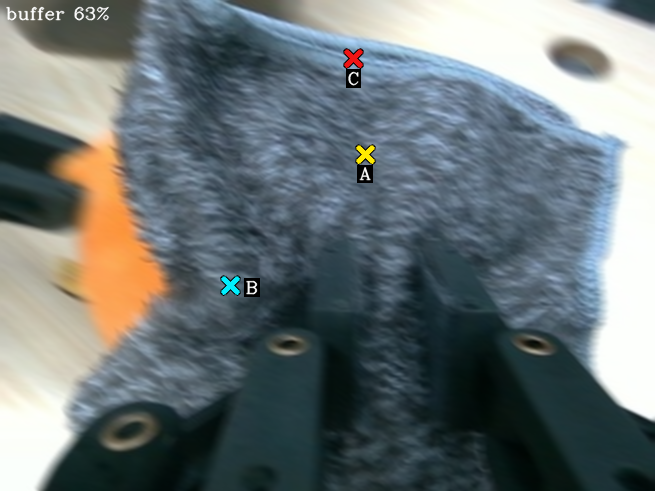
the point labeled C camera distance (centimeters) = 12.6
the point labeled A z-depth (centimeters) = 11.6
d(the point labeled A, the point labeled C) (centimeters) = 3.1
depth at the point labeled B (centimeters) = 8.9
